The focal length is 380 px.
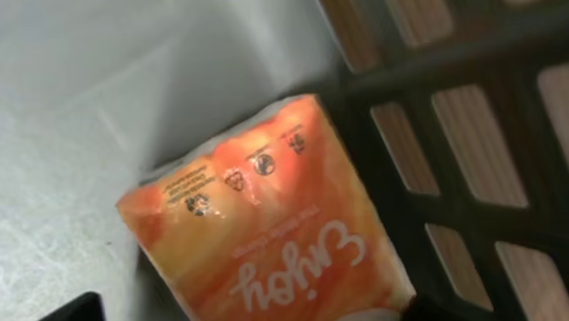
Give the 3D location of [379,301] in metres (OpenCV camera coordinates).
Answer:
(0.023, 0.034, 0.093)

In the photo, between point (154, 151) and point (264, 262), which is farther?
point (154, 151)

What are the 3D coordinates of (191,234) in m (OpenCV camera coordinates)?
(-0.021, 0.016, 0.082)

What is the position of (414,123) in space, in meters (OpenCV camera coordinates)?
(0.032, -0.009, 0.099)

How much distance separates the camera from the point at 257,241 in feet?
0.277

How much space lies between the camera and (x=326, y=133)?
3.50 inches

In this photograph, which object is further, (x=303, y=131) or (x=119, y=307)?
(x=119, y=307)

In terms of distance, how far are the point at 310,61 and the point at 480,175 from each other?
0.179ft

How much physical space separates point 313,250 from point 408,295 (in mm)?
28

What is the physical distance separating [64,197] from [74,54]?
0.040m

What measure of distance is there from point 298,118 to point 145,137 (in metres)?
0.047

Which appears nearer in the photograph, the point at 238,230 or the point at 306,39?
the point at 238,230

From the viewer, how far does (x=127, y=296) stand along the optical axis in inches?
4.24

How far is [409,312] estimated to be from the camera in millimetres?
92

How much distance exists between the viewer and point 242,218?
84 millimetres

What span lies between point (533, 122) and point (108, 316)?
0.377ft

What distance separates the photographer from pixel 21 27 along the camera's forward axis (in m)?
0.097

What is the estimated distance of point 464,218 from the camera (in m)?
0.099

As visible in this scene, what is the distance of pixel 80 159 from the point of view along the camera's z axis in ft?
0.337

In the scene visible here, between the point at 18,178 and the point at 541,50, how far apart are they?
0.399ft

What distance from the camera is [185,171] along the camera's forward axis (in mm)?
82
